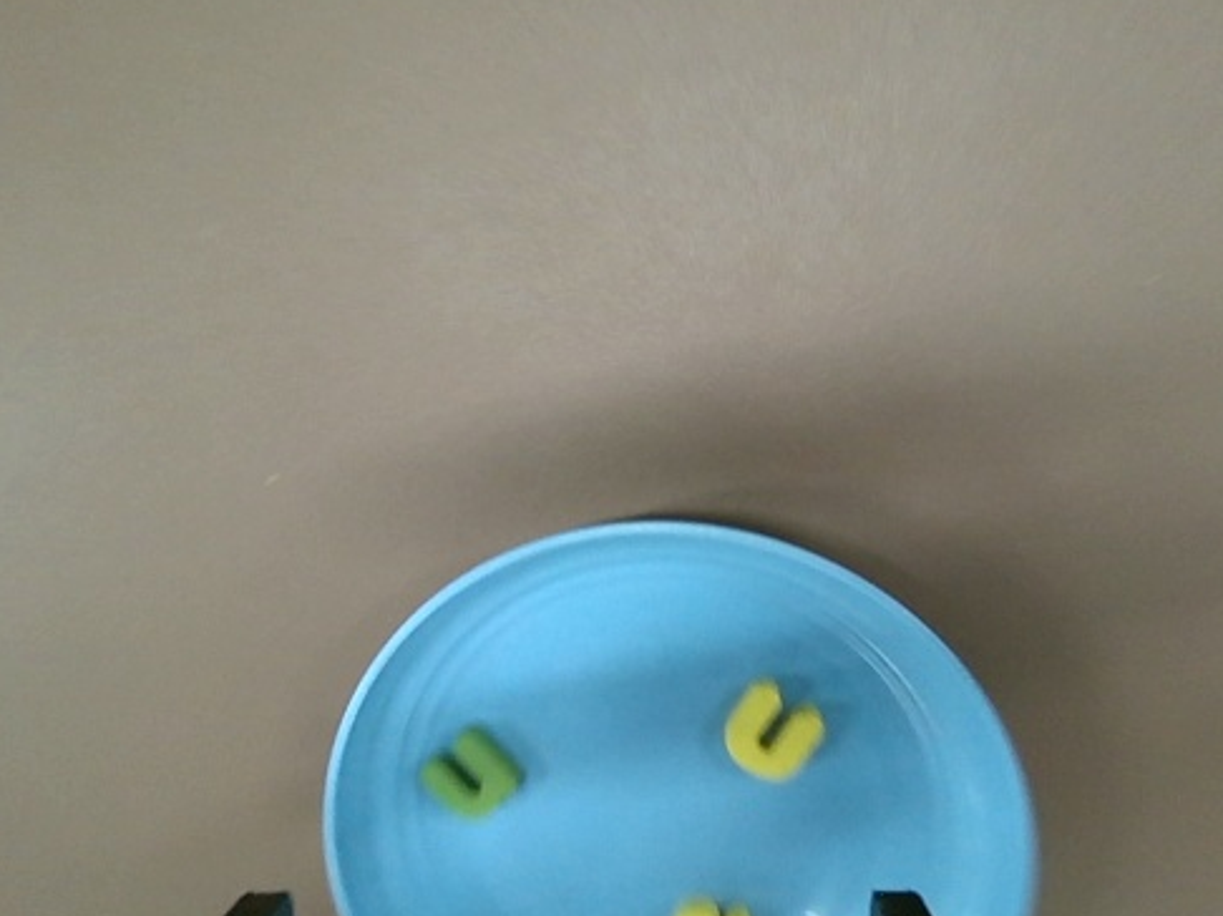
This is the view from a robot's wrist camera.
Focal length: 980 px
1. To list the yellow arch letter at column 776, row 731 after the green arch letter at column 471, row 773 when naming things across the image from one edge to the other, which edge, left or right, do you begin at?
a: right
b: left
b: left
2. In a horizontally flipped copy of this photo, which side of the green arch letter at column 471, row 773 would the yellow arch letter at column 776, row 731 be on: left or right?
a: right
b: left
b: left
